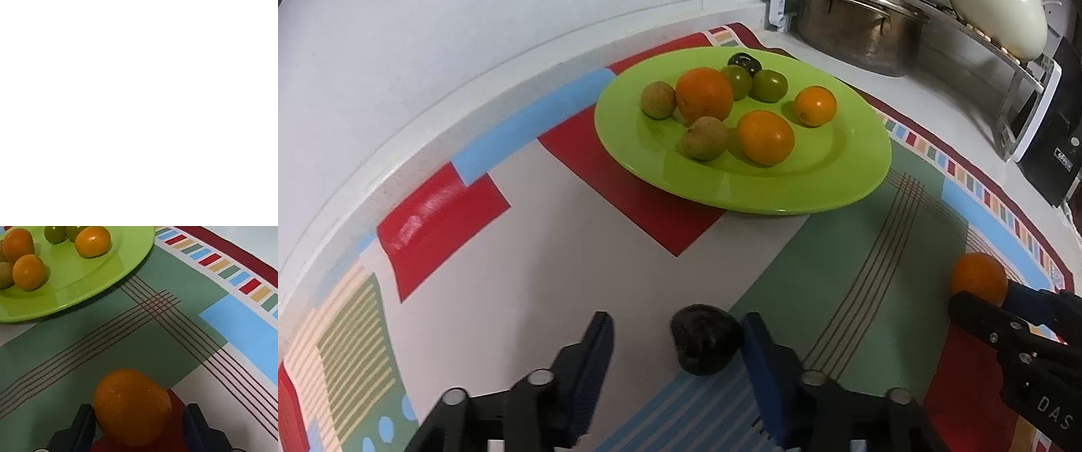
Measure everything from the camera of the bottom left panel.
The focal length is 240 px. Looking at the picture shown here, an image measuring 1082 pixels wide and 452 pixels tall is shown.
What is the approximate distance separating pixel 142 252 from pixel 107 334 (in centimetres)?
8.1

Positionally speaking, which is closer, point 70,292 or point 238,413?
point 238,413

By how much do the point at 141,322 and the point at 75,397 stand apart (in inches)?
2.87

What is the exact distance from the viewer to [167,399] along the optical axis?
0.376 ft

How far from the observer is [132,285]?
8.03 inches

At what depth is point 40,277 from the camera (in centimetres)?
19.7

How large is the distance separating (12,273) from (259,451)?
0.252m

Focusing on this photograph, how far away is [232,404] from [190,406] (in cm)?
4.1

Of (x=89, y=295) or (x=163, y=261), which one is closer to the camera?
(x=89, y=295)

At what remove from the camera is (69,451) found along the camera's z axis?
8.0cm

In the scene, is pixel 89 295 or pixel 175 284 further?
pixel 175 284

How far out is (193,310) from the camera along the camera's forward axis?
0.181m

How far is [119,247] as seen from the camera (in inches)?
8.84

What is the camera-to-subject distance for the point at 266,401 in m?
0.132

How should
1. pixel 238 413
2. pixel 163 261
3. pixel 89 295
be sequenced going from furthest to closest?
1. pixel 163 261
2. pixel 89 295
3. pixel 238 413

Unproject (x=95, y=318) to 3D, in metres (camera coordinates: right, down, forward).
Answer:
(-0.034, -0.016, 0.184)

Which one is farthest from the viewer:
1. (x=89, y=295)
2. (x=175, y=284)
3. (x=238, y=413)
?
(x=175, y=284)

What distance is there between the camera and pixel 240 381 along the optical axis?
143mm

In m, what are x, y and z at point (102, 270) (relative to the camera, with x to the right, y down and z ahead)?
(-0.032, -0.060, 0.202)

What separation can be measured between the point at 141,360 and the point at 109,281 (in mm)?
68

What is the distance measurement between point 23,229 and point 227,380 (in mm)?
243

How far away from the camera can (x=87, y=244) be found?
0.209m

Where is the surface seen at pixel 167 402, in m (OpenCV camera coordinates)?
(0.014, 0.031, 0.113)
